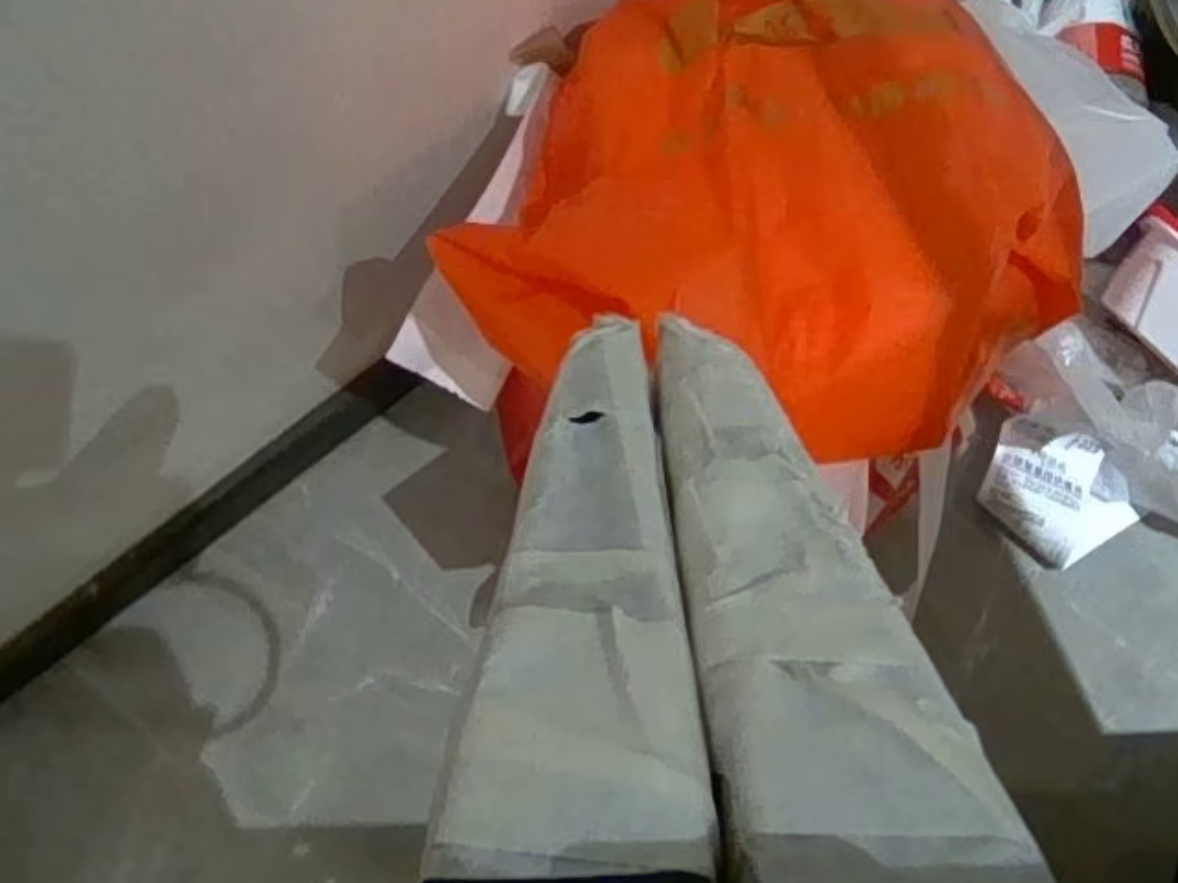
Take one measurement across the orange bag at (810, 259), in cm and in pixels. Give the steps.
True size ≈ 19.4 cm
Edge pixels: (586, 39), (960, 407)
Apparent size = √((960 − 586)² + (407 − 39)²) = 525 px
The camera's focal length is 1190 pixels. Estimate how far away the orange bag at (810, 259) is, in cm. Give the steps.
Depth = focal length × true size / apparent size = 1190 × 19.4 / 525 = 44.0 cm
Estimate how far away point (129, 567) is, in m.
0.659
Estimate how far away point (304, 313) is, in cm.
55.9
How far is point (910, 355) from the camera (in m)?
0.403
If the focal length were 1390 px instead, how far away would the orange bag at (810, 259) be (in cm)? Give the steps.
Depth = focal length × true size / apparent size = 1390 × 19.4 / 525 = 51.4 cm
